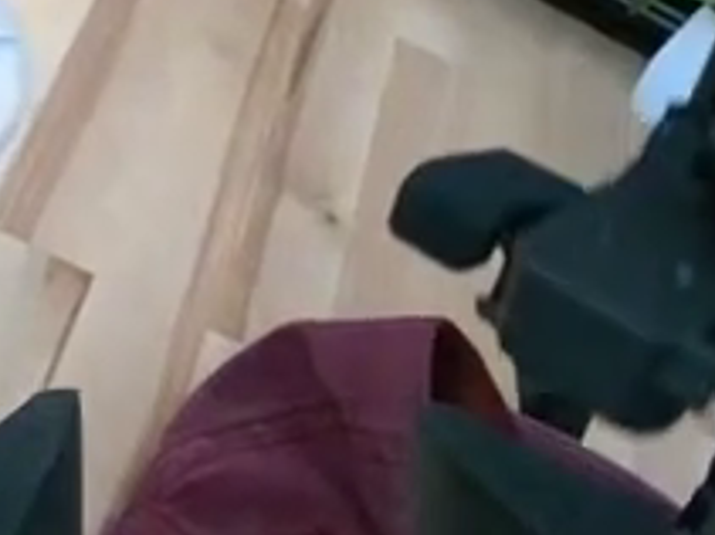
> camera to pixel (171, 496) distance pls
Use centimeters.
32.7cm
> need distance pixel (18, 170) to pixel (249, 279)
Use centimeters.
9.4cm
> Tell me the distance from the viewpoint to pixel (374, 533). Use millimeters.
351mm
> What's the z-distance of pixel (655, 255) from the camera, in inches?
10.7in
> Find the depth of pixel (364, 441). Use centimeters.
34.7cm
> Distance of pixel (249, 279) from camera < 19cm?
no
